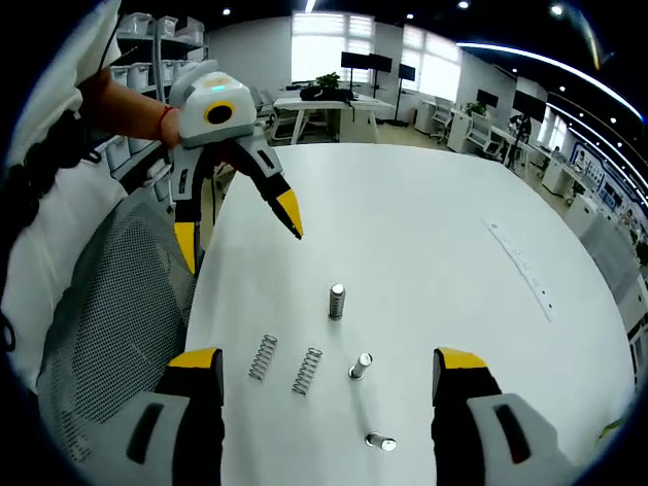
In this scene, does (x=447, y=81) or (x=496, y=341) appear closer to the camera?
(x=496, y=341)

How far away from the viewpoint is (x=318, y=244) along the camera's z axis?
347 mm

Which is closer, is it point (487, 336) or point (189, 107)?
point (189, 107)

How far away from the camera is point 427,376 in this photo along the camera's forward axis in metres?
0.19

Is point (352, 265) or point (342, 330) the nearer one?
point (342, 330)

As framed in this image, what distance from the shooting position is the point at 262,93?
88.04 inches

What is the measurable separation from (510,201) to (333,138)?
2.79 meters

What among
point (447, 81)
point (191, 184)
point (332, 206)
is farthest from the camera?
point (447, 81)

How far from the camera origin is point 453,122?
2.85 metres

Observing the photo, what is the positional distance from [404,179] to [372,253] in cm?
29.9

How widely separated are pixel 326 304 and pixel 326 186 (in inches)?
11.69

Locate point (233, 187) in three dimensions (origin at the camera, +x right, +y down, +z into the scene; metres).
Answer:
(-0.222, -0.136, 0.489)

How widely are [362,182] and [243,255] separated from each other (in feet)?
1.07

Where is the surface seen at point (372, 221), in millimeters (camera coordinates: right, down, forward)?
(89, -39, 393)

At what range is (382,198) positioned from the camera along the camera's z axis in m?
0.45

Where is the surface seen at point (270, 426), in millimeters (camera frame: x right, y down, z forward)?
(-56, 185, 156)

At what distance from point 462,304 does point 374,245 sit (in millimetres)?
169

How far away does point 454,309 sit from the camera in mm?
257

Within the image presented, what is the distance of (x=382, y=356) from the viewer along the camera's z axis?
0.22 m

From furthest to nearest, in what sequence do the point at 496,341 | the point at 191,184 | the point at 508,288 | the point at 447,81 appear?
the point at 447,81
the point at 508,288
the point at 496,341
the point at 191,184

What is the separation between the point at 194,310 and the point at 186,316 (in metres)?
0.04

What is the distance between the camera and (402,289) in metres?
0.28

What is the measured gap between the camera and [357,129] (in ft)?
8.46
